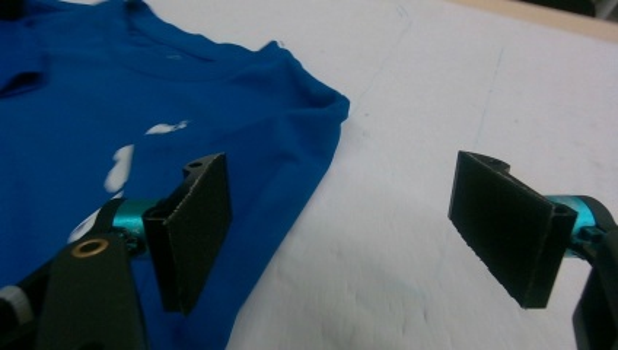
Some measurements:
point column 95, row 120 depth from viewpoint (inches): 7.3
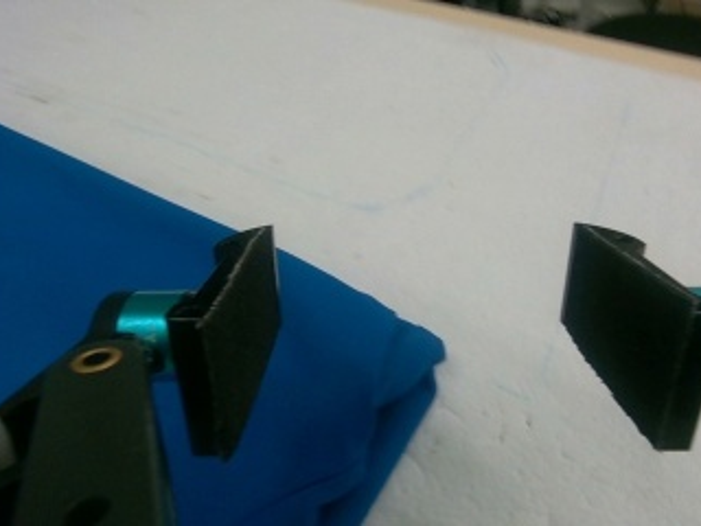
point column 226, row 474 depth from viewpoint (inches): 5.5
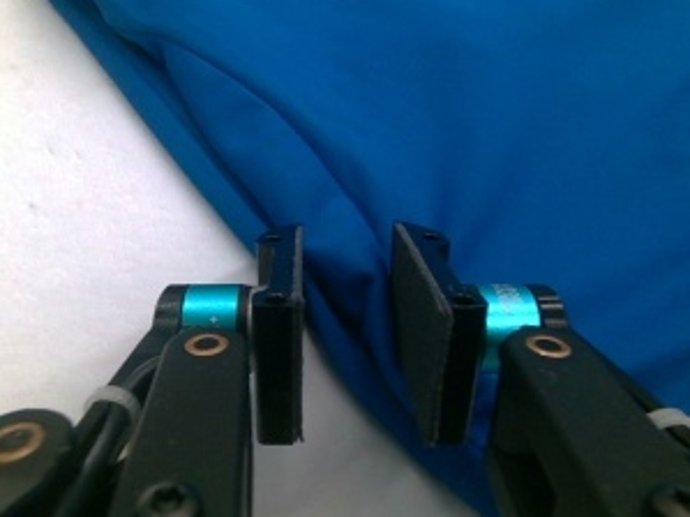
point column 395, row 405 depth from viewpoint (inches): 3.8
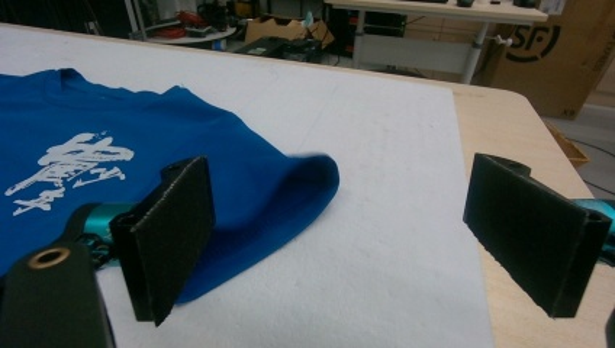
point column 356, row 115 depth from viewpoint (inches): 11.3
